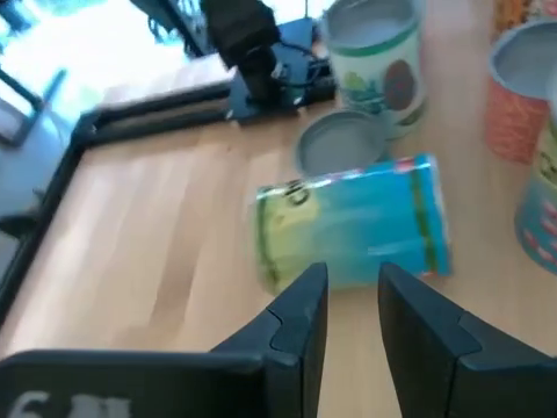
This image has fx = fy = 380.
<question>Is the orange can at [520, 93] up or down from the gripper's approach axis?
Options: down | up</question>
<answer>up</answer>
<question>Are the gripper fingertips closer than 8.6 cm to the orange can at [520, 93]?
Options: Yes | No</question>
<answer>No</answer>
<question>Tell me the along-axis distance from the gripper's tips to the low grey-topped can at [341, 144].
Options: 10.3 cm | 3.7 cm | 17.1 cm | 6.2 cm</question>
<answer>17.1 cm</answer>
